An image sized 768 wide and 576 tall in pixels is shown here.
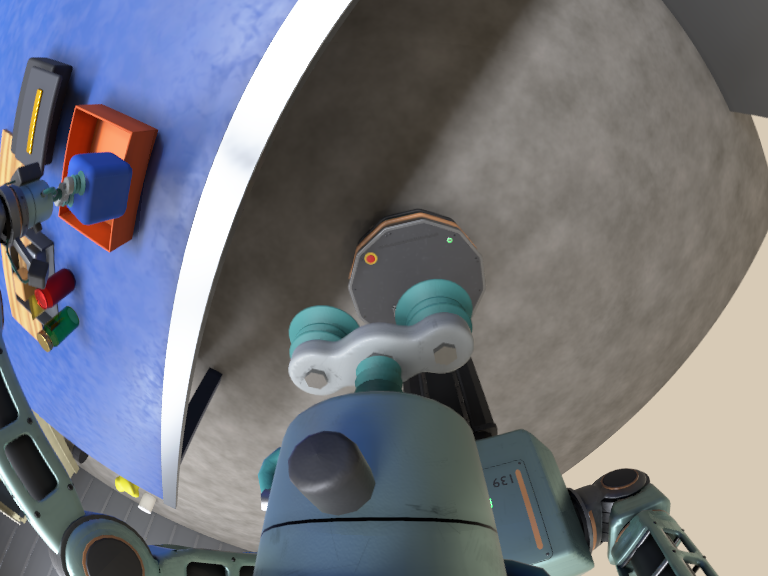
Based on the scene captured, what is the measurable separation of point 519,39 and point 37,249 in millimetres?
1831

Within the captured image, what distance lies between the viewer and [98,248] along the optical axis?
47.1 cm

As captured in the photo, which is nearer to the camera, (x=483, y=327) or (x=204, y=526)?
(x=483, y=327)

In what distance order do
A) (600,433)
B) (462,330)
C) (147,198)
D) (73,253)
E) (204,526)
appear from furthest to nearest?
(204,526) > (600,433) > (73,253) > (147,198) > (462,330)

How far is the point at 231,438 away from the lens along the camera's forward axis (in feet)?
7.08

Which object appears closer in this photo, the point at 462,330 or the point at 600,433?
the point at 462,330

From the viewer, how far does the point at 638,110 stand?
107.8 cm

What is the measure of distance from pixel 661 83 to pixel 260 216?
2268 millimetres

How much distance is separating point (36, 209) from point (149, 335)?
17.84 inches

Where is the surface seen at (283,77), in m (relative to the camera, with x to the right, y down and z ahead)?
(-0.137, -0.288, 0.350)

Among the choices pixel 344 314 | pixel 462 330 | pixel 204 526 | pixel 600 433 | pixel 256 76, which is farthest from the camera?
pixel 204 526

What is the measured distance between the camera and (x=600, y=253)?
4.791 feet

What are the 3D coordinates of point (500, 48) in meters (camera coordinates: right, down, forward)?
(0.498, -1.025, 1.013)

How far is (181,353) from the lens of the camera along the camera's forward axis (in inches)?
22.37

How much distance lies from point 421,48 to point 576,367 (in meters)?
2.09

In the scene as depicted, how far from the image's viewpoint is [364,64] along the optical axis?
106.3cm

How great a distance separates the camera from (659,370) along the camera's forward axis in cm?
195.9

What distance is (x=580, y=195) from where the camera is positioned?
1.32 m

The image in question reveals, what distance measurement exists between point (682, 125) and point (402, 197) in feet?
5.84

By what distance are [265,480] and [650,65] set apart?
2.10 meters

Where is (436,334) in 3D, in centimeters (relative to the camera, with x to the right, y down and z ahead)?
(1.8, 1.6, 10.5)

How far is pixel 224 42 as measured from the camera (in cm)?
32.9
